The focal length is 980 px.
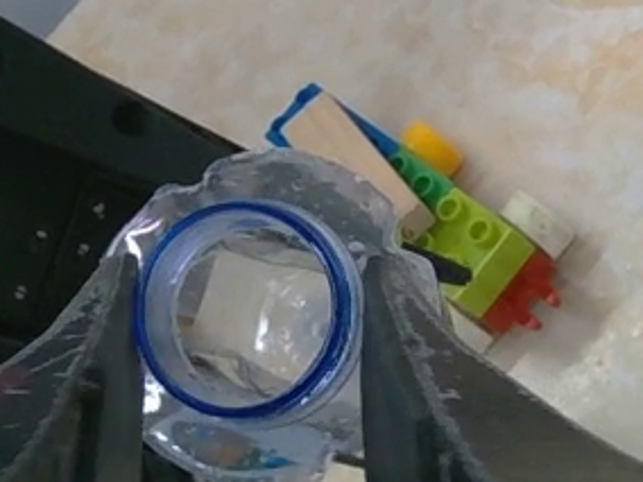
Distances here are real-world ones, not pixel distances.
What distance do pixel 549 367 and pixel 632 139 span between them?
0.307 feet

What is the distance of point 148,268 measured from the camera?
138mm

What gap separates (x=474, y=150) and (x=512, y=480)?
0.352 meters

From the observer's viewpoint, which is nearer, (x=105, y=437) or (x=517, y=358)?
(x=105, y=437)

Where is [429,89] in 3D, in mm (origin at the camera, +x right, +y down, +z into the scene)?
(49, -70, 445)

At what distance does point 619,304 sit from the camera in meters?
0.356

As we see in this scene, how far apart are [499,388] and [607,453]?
0.016 metres

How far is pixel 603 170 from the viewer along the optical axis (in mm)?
380

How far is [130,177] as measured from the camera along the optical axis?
0.212 m

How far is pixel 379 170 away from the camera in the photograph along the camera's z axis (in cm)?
35.4

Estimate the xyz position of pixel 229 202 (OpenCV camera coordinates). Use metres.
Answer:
(-0.013, -0.006, 0.141)

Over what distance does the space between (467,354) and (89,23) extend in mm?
577

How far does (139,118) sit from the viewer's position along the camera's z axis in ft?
0.691

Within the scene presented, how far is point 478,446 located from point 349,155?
0.935 feet

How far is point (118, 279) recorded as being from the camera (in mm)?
132

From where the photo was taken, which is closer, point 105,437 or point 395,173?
point 105,437

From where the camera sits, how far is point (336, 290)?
0.440 ft

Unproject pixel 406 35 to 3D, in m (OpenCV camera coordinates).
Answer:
(0.041, -0.100, 0.468)

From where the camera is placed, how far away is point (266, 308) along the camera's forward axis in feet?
0.442

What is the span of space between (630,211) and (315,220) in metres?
0.255
